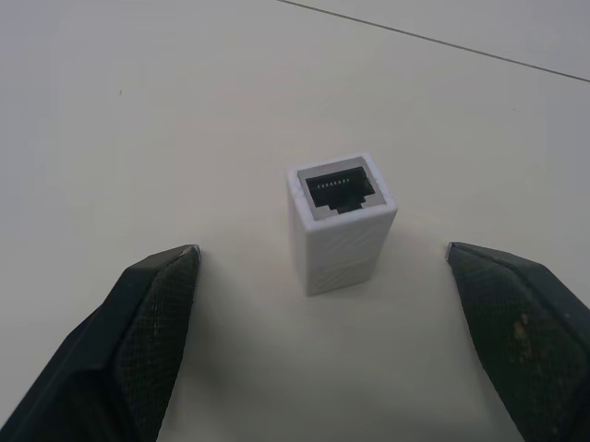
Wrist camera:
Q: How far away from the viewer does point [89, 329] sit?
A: ~6 cm.
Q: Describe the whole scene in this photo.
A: A small white block-shaped connector with a dark socket in its top end stands on a pale, plain surface. Two dark gripper fingers reach in from the lower left and lower right, one on each side of it. A thin dark line crosses the surface at the upper right.
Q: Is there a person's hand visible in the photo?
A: No, there isn't.
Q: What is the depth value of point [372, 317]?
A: ~10 cm.
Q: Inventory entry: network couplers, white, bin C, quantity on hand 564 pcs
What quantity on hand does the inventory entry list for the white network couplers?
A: The entry lists 564 pcs on hand.
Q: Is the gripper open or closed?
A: The gripper is open, with a wide gap between its two fingers.
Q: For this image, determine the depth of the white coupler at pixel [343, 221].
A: ~8 cm.
